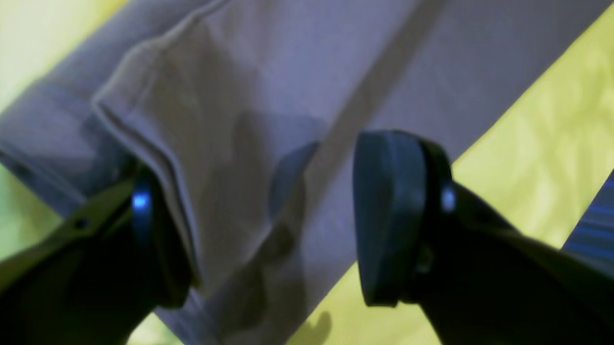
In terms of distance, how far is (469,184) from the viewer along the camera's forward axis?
0.696ft

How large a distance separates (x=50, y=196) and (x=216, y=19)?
0.074 meters

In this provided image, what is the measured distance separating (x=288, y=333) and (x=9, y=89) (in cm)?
13.1

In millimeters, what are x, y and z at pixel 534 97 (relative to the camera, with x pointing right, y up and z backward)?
(124, 41, -231)

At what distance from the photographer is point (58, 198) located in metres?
0.114

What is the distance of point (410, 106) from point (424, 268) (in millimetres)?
112

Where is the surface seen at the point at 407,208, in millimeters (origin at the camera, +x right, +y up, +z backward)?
(20, -8, -84)

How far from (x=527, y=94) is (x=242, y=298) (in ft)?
0.610

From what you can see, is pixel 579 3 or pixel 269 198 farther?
pixel 579 3

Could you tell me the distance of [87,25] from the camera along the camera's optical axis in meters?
0.124

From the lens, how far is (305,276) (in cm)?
16.6

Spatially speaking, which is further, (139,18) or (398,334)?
(398,334)

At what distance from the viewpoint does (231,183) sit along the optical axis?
0.448ft

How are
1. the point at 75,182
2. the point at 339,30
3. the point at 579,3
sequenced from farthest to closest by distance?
the point at 579,3
the point at 339,30
the point at 75,182

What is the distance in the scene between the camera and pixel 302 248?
0.517ft

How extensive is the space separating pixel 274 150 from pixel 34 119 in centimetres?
7.5

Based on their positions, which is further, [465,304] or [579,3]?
[579,3]

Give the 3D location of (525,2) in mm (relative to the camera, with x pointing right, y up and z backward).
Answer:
(114, 89, -221)

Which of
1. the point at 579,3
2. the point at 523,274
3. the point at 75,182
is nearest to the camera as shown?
the point at 523,274

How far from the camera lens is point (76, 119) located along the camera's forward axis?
115 millimetres

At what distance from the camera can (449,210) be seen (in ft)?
0.277

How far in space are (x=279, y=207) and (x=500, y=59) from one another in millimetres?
146

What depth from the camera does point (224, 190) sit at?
0.135 meters
